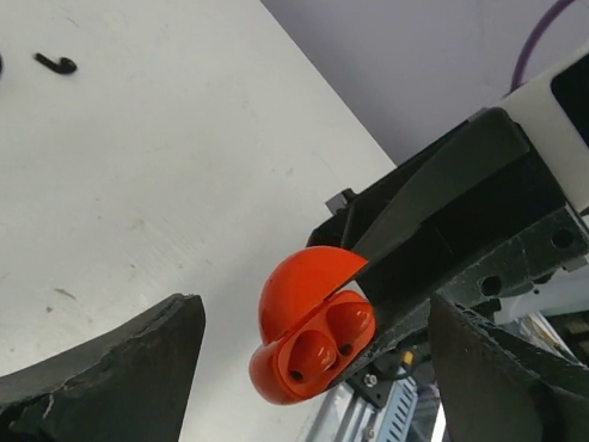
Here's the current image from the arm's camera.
the spot at pixel (228, 77) distance to camera: 563 mm
camera range to the spot at pixel (405, 231): 178 mm
more distant: the spot at pixel (515, 255) or the spot at pixel (466, 81): The spot at pixel (466, 81)
the spot at pixel (464, 333) depth: 107 mm
camera depth of the spot at pixel (0, 92): 382 mm
